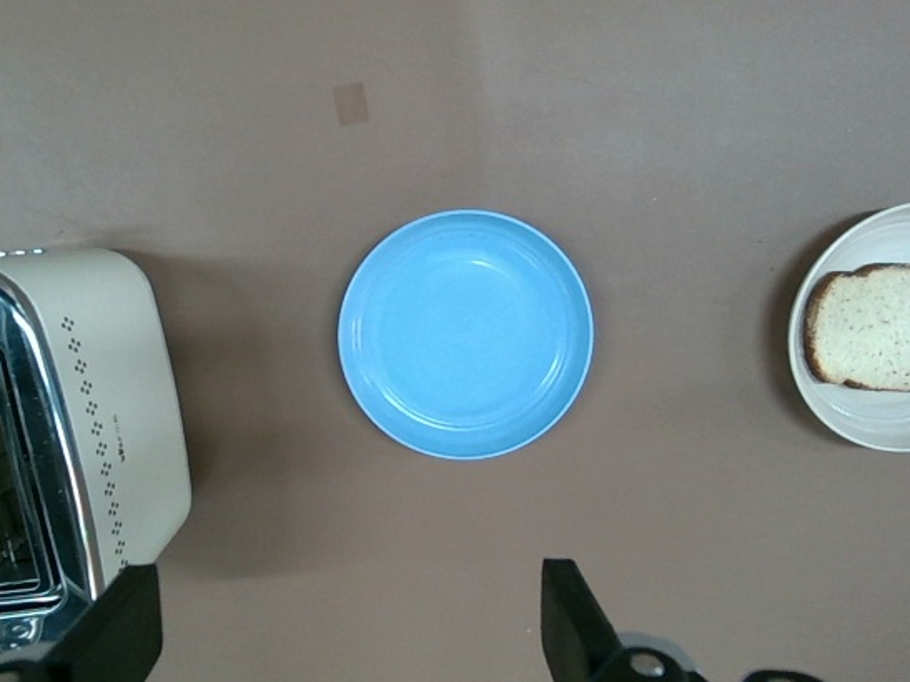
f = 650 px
Q: Determine the physical width of the blue plate. No need to be exact.
A: 20 cm
Q: Okay, the blue plate versus the toaster: which one's closer to the camera?
A: the toaster
